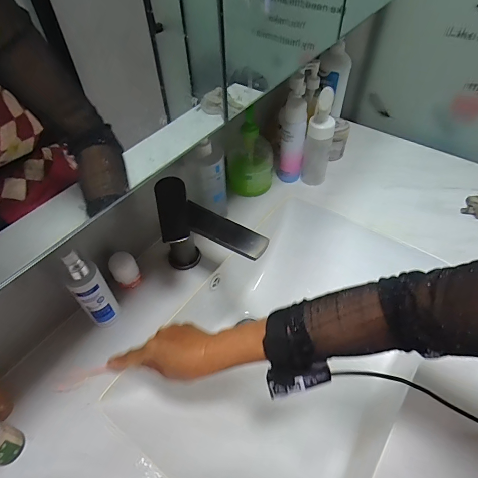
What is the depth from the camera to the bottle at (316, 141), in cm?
63.3
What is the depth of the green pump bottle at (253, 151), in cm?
63.2
